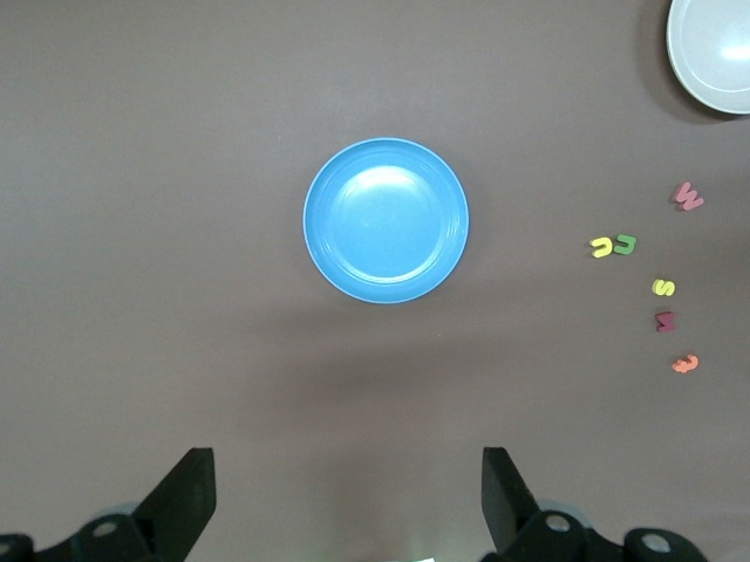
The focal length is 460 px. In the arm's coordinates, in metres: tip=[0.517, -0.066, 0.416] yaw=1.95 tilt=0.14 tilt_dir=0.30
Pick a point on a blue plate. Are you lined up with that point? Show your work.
Blue plate: pixel (387, 210)
Going straight down, the gripper lands at: (373, 261)
Gap right in the image ≈ 0.018 m
Gap up in the image ≈ 0.063 m
Image right, in the arm's axes = (cos(yaw), sin(yaw)) = (cos(1.95), sin(1.95)) = (-0.370, 0.929)
Image up, in the arm's axes = (-sin(yaw), cos(yaw)) = (-0.929, -0.370)
Move = gap right * image right + gap up * image up = 0.018 * (-0.370, 0.929) + 0.063 * (-0.929, -0.370) = (-0.065, -0.007) m
New position = tip + move = (0.517, -0.066) + (-0.065, -0.007) = (0.452, -0.073) m
Distance to move = sqrt((-0.065)^2 + (-0.007)^2) = 0.065 m
Lined up (within 0.02 m)? 0.065 >= 0.02, so no
